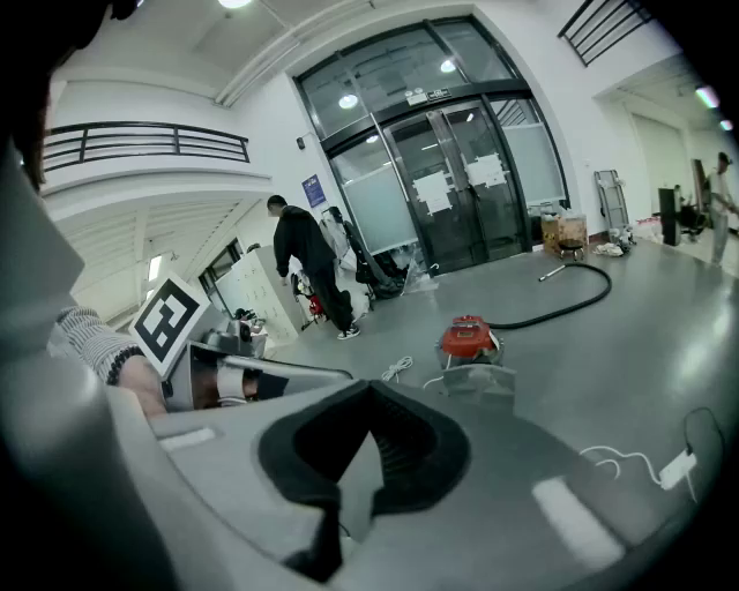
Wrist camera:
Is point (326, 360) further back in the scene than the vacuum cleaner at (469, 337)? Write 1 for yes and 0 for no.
1
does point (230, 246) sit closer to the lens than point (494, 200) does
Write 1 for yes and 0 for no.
0
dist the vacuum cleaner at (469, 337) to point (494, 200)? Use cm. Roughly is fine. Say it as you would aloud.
two hundred fifty-six centimetres
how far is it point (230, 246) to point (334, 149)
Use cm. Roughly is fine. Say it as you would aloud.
three hundred forty-nine centimetres
